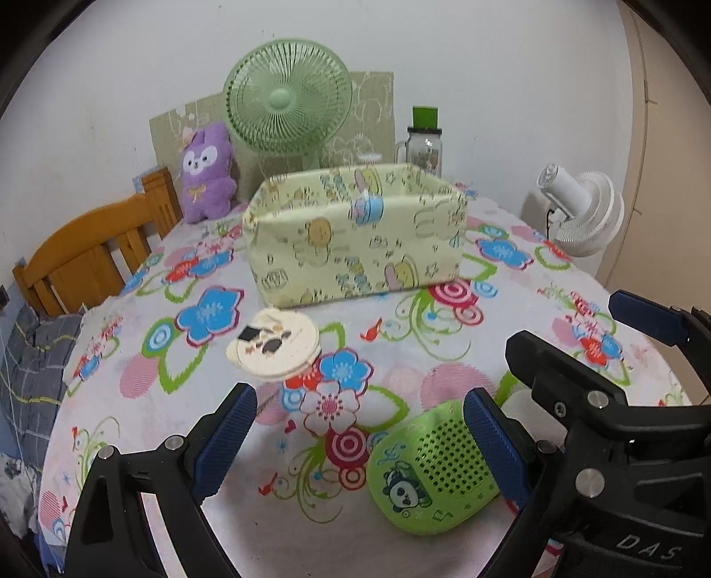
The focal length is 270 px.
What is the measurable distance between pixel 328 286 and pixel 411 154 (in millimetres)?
401

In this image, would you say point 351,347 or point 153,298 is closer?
point 351,347

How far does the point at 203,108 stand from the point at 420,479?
74.2cm

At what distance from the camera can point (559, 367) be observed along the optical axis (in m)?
0.069

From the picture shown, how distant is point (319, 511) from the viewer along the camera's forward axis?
125mm

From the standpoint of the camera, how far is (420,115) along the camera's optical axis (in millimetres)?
424

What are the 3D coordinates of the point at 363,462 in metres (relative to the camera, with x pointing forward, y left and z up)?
(0.148, -0.003, -0.092)

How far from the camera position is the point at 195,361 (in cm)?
21.5

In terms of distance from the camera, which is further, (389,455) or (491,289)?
(491,289)

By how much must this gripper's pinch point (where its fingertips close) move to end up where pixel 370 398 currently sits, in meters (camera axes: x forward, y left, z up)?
(0.053, -0.009, -0.026)

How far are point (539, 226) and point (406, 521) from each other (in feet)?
3.292

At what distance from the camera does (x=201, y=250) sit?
389mm

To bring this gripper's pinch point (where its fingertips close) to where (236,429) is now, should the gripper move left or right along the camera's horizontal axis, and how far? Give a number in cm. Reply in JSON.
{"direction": "left", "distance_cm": 4.6}

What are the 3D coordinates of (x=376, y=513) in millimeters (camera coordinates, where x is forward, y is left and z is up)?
(123, -10, -114)

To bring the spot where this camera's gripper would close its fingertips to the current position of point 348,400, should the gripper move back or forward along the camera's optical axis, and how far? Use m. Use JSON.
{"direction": "forward", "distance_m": 0.053}

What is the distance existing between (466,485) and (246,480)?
5.25 inches

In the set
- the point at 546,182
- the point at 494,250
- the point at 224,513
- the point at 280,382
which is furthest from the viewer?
the point at 546,182

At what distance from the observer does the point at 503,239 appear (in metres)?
0.354

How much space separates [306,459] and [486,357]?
0.155m

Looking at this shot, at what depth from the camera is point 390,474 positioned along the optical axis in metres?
0.135

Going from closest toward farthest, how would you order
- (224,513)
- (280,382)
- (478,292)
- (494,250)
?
(224,513) < (280,382) < (478,292) < (494,250)

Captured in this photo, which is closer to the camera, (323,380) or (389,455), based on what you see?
(389,455)

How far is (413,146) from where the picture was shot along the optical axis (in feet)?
1.545

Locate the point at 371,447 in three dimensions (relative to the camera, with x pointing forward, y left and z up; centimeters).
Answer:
(15.6, -0.8, -8.6)

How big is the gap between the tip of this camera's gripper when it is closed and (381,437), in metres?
0.058

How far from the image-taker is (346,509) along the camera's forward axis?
0.126 m

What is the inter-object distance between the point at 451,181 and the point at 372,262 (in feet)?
1.680
